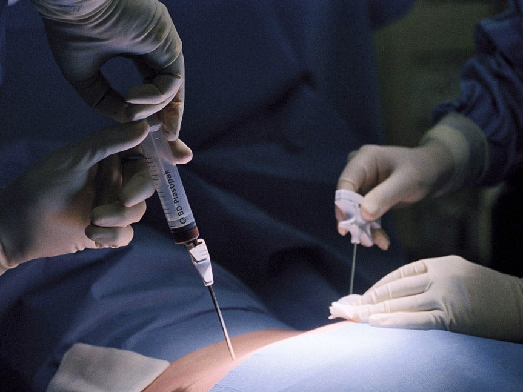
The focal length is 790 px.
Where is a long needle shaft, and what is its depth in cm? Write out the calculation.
Position in the image: (222, 322)
Endpoints: (209, 286), (234, 360)
Size in the image = sqrt((234 - 209)**2 + (360 - 286)**2) = 78 px
True size ~ 5.3 cm
Distance from the camera = focal length * true size / size in the image = 790 * 5.3 / 78 = 53.7 cm
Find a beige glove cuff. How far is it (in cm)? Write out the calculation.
Position in the image: (461, 149)
Endpoints: (450, 112), (471, 183)
Size in the image = sqrt((471 - 450)**2 + (183 - 112)**2) = 74 px
True size ~ 7.1 cm
Distance from the camera = focal length * true size / size in the image = 790 * 7.1 / 74 = 75.8 cm
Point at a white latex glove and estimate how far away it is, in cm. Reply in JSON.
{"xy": [464, 302], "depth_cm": 55.0}
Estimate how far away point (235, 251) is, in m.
0.708
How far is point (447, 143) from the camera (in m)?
0.756
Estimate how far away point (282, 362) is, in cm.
49.7
